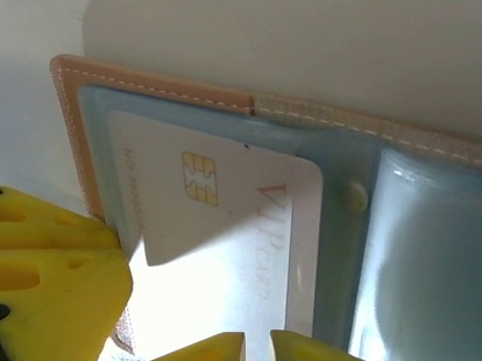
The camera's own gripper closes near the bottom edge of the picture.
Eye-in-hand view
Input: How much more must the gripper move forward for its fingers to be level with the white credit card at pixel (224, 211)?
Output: 1.5 centimeters
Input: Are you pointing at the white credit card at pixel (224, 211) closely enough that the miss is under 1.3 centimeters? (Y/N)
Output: N
